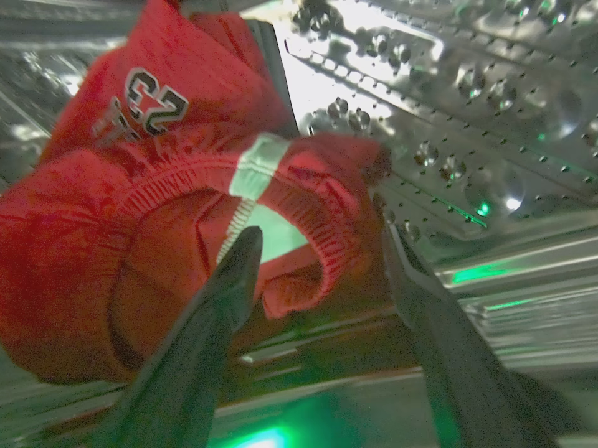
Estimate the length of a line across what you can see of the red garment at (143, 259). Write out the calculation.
True span: about 20.9 cm
Opposite edges: (37, 375), (283, 107)
Span in pixels = sqrt((283 - 37)^2 + (375 - 107)^2) = 364 px
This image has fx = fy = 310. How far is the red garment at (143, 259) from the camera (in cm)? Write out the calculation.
Depth = focal length * true span / span in pixels = 310 * 20.9 / 364 = 17.8 cm
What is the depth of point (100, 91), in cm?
21.6
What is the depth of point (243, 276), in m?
0.088
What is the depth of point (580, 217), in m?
0.153
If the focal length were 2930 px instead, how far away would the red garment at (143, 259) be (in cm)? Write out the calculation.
Depth = focal length * true span / span in pixels = 2930 * 20.9 / 364 = 168.2 cm
